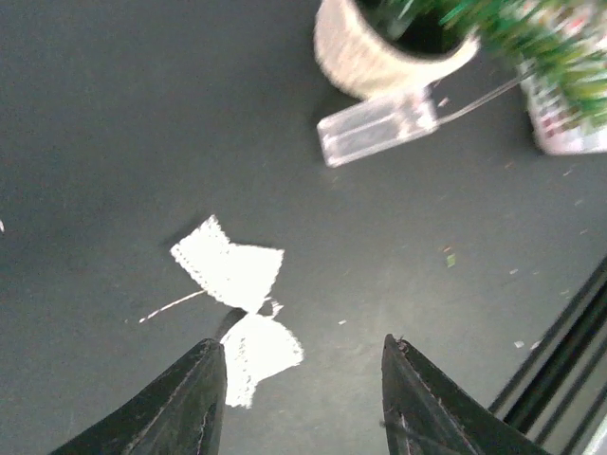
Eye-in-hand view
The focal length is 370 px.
> Given 0.1 m, is the spot at pixel (x=23, y=300) nearer the camera than that? (Y/N)
N
> Given 0.2 m, is the spot at pixel (x=456, y=64) nearer the camera than that? (Y/N)
N
> Given 0.32 m, is the spot at pixel (x=205, y=286) nearer the camera than that? (Y/N)
Y
> Given 0.1 m, is the spot at pixel (x=62, y=222) nearer the camera than that? (Y/N)
N
